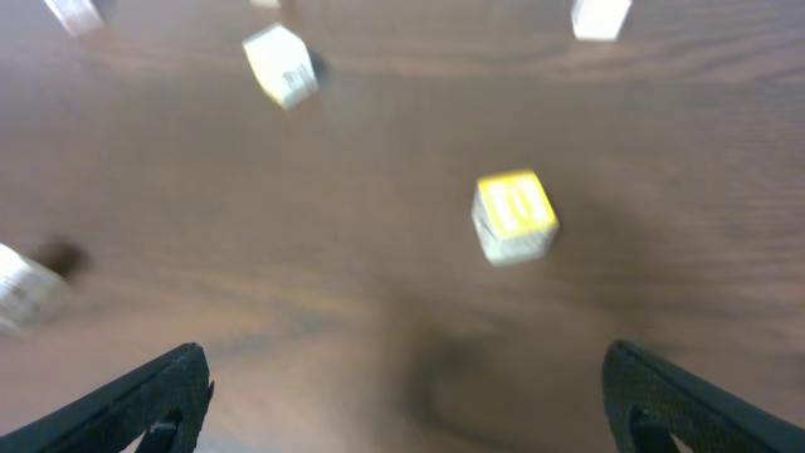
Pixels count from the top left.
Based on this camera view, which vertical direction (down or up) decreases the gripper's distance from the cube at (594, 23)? up
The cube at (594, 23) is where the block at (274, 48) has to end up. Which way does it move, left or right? right
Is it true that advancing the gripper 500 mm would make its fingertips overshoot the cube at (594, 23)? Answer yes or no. Yes
